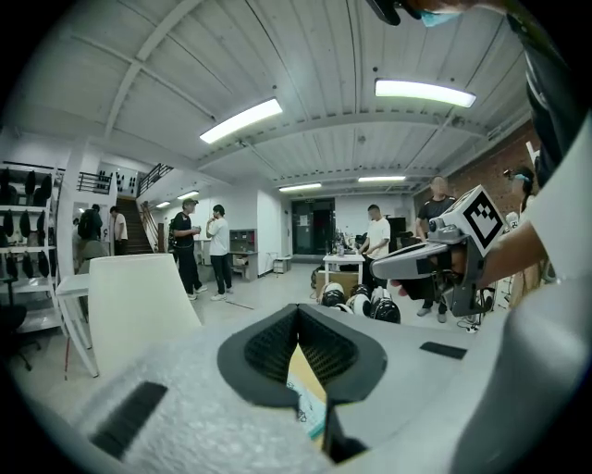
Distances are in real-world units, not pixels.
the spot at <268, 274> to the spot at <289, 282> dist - 0.93 m
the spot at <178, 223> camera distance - 1.86 m
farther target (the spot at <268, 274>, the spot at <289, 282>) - the spot at <268, 274>
